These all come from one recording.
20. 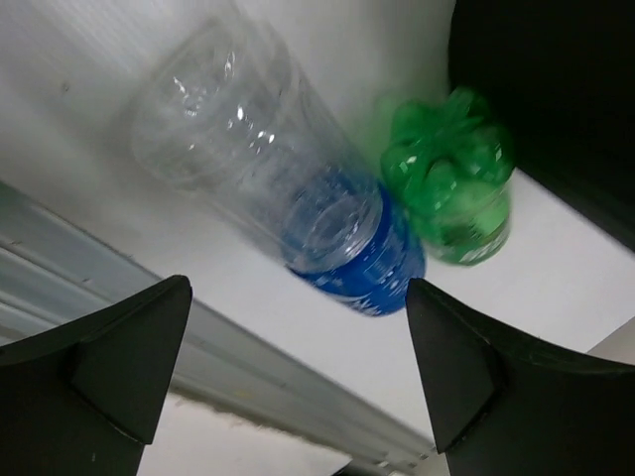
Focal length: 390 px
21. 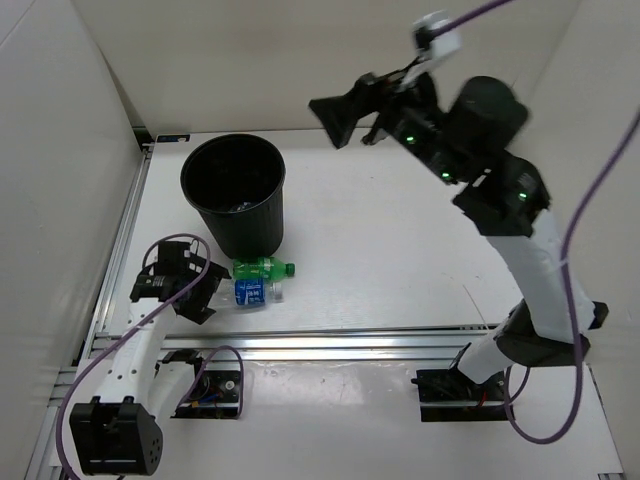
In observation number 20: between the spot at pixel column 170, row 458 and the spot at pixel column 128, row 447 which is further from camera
The spot at pixel column 170, row 458

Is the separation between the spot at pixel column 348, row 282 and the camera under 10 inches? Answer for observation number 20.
Yep

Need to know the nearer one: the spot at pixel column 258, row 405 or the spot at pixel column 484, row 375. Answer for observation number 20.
The spot at pixel column 484, row 375

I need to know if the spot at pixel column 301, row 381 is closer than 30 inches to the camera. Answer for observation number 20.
Yep

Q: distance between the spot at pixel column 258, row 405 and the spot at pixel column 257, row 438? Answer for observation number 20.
Approximately 2.0 inches

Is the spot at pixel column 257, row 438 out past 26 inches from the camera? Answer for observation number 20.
Nope

